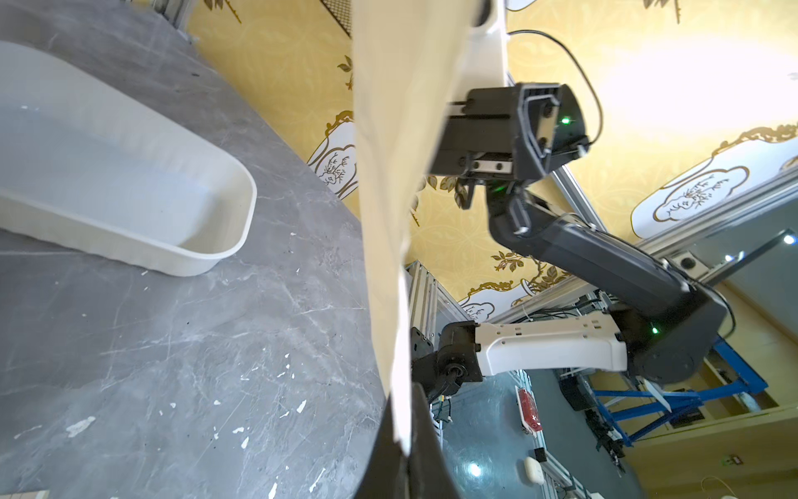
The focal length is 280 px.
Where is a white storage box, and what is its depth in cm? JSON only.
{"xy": [114, 186], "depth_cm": 31.2}
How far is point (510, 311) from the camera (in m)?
0.803
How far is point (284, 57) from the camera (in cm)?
58.1
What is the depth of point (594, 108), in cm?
54.2
